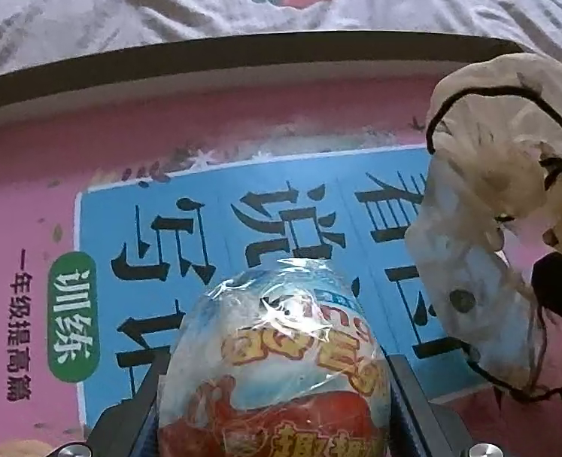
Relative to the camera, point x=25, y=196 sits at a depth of 7.1 in.
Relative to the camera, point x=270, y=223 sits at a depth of 7.1 in.
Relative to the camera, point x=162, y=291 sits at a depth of 6.3 in.
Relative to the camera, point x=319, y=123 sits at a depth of 8.4 in.
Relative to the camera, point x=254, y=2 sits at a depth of 10.9 in.
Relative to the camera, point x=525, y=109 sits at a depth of 4.3 in.
